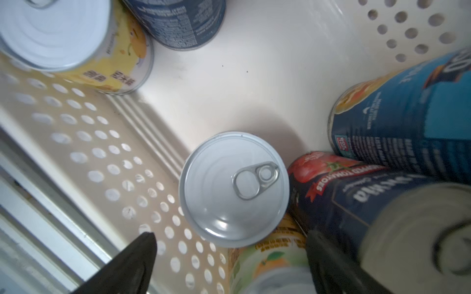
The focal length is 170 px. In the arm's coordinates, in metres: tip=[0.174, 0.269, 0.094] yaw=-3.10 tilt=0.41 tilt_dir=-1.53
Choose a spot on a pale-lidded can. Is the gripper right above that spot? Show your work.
Pale-lidded can: at (268, 266)
Where the gripper would land: (233, 223)
Gap right in the image ~ 0.020 m
Gap up in the image ~ -0.014 m
Image right, in the arm's axes = (cos(yaw), sin(yaw)) = (cos(-3.10), sin(-3.10)) = (-0.999, -0.042)
Image up, in the arm's axes = (-sin(yaw), cos(yaw)) = (0.042, -0.999)
Move = gap right * image right + gap up * image up = 0.020 * (-0.999, -0.042) + (-0.014) * (0.042, -0.999) = (-0.021, 0.013) m
Target = tip + move = (0.174, 0.269) + (-0.021, 0.013) = (0.153, 0.282) m
Distance to move = sqrt((-0.021)**2 + 0.013**2) = 0.025 m
Lined up (within 0.02 m)? 0.025 >= 0.02, so no
